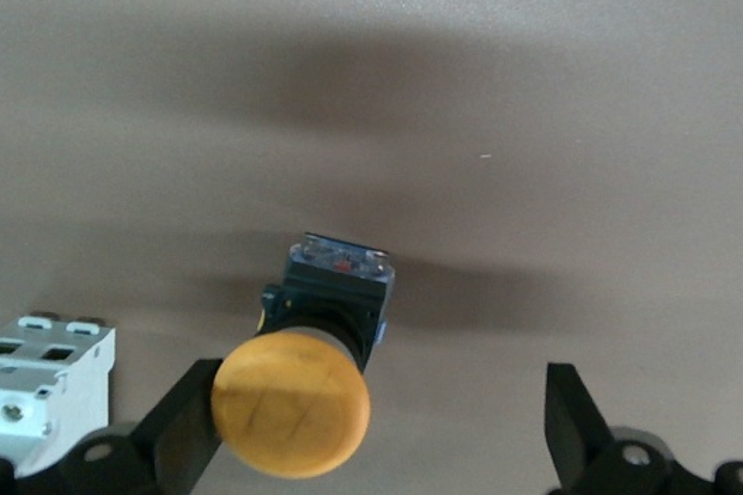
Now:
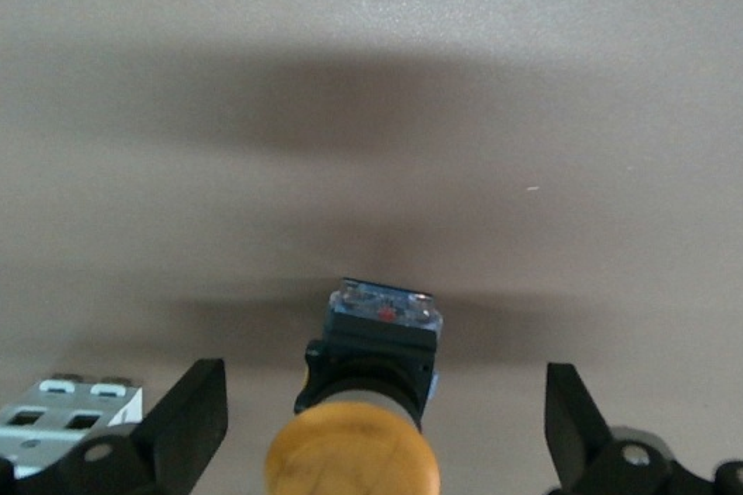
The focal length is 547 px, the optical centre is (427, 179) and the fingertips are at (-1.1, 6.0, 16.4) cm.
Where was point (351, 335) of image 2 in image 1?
[306, 282]
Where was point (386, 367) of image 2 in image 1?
[334, 311]
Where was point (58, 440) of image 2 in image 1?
[33, 369]
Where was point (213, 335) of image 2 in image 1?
[184, 281]
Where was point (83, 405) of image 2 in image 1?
[59, 340]
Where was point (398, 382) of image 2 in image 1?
[344, 324]
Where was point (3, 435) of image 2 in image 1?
out of view
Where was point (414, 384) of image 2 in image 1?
[359, 328]
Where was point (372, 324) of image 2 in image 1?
[327, 274]
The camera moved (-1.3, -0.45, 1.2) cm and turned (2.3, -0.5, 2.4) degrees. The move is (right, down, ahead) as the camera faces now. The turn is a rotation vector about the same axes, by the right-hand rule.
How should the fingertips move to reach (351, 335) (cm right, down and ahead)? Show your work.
In image 1: (306, 282)
Lens distortion: small
With the camera's turn undone = (306, 282) rotated by (-2.3, 0.5, -2.4) degrees = (315, 310)
Disparity in x = 315 - 351 = -36 px
Pixels from centre = 315 - 427 = -112 px
Depth = (focal length * move right - pixels from centre * move ahead) / disparity = (547 * (-1.3) - (-112) * 1.2) / (-36) = (-711.1 - (-134.4)) / (-36) = -576.7 / (-36) = 16.0 cm
Right of the camera = (x - centre x) * depth / focal length = (351 - 427) * 16.0 / 547 = -2.2 cm
Down from the camera = (y - centre y) * depth / focal length = (335 - 179) * 16.0 / 547 = 4.6 cm
Offset = (right, down, depth) - fingertips = (-2.2, 4.6, 16.0) - (-1.1, 6.0, 16.4) = (-1.1, -1.4, -0.4) cm
Between the fingers? maybe
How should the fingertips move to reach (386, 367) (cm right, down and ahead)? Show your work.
In image 1: (334, 311)
Lens distortion: small
With the camera's turn undone = (334, 311) rotated by (-2.3, 0.5, -2.4) degrees = (344, 338)
Disparity in x = 344 - 386 = -42 px
Pixels from centre = 344 - 427 = -83 px
Depth = (focal length * move right - pixels from centre * move ahead) / disparity = (547 * (-1.3) - (-83) * 1.2) / (-42) = (-711.1 - (-99.6)) / (-42) = -611.5 / (-42) = 14.6 cm
Right of the camera = (x - centre x) * depth / focal length = (386 - 427) * 14.6 / 547 = -1.1 cm
Down from the camera = (y - centre y) * depth / focal length = (367 - 179) * 14.6 / 547 = 5.0 cm
Offset = (right, down, depth) - fingertips = (-1.1, 5.0, 14.6) - (-1.1, 6.0, 16.4) = (0.0, -1.0, -1.8) cm
Between the fingers? maybe
